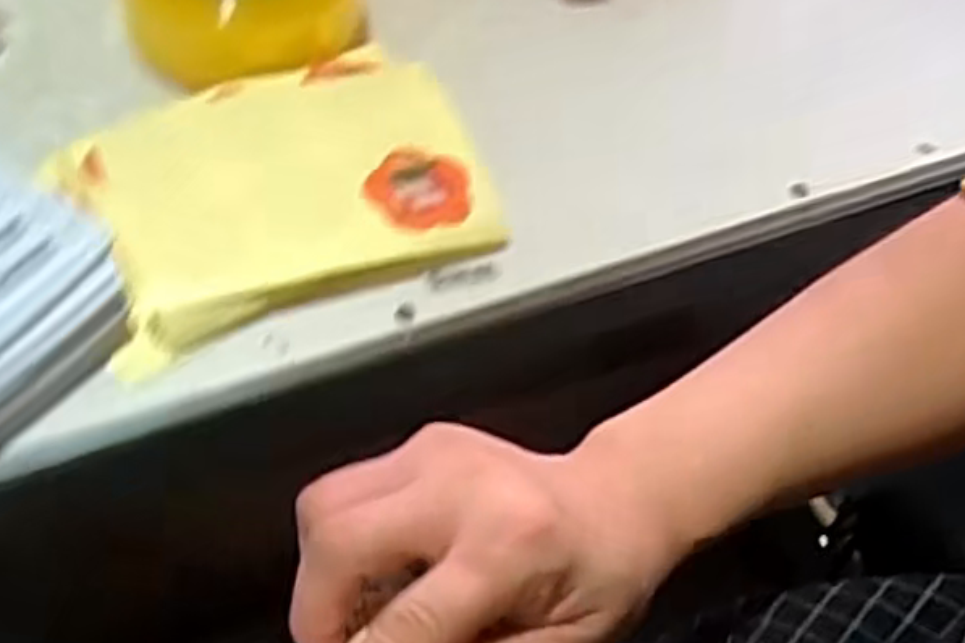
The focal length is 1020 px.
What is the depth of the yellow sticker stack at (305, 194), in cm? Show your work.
Opposite edges: (112, 363), (505, 219)
True size: about 21.7 cm
Size in the image = sqrt((505 - 112)^2 + (363 - 219)^2) = 419 px
Depth = focal length * true size / size in the image = 1020 * 21.7 / 419 = 52.8 cm
